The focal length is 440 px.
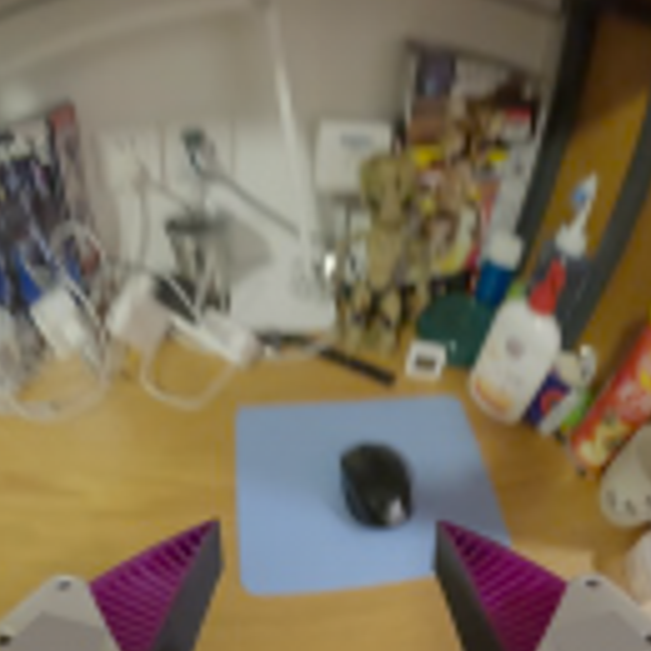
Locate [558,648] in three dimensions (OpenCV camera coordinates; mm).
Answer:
(51, 68, 64)

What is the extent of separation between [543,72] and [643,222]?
0.860 feet

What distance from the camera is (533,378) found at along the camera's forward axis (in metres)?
0.431

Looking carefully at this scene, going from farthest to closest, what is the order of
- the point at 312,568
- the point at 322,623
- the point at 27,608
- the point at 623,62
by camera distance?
the point at 623,62 > the point at 312,568 > the point at 322,623 > the point at 27,608

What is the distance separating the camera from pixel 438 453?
1.485ft

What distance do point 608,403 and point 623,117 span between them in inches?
14.21

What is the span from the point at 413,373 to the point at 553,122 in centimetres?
41.4

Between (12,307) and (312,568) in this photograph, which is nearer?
(312,568)

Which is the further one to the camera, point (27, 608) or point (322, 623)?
point (322, 623)

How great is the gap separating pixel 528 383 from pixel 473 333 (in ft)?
0.436

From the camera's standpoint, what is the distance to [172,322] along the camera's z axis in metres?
0.548

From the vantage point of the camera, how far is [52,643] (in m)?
0.061

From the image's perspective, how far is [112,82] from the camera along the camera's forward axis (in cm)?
43.8

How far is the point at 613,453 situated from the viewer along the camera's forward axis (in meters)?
0.416

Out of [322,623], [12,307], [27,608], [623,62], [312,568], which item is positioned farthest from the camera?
[12,307]

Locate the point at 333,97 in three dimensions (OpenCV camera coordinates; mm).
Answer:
(10, -293, 508)

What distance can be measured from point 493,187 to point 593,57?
0.267 meters

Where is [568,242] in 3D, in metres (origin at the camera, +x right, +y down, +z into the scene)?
(0.305, -0.109, 0.485)

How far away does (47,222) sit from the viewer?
0.467m

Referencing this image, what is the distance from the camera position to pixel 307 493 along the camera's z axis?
1.340ft

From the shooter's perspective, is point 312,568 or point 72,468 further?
point 72,468

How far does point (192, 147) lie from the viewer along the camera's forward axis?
20.03 inches

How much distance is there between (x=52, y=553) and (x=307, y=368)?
14.53 inches
